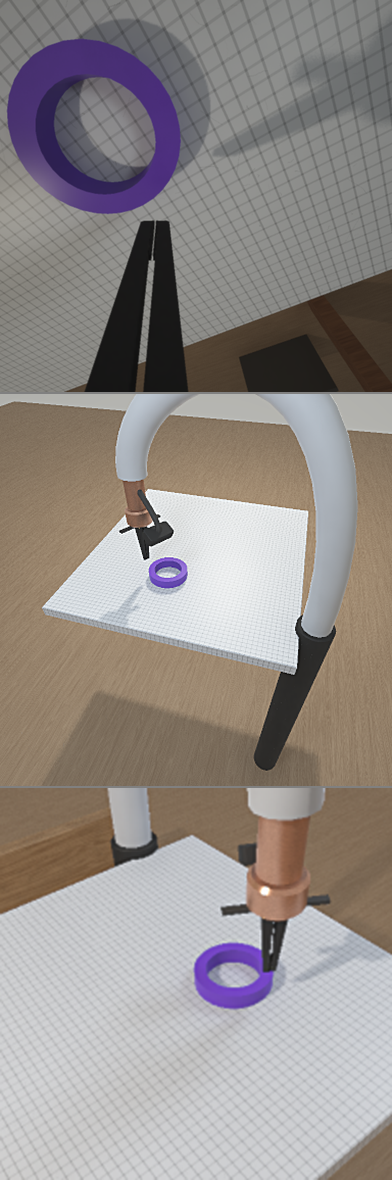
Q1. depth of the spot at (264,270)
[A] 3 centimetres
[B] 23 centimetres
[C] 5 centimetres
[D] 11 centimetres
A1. [B]

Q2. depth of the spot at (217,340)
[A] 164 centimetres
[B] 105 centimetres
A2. [A]

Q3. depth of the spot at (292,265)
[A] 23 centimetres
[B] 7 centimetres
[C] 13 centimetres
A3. [A]

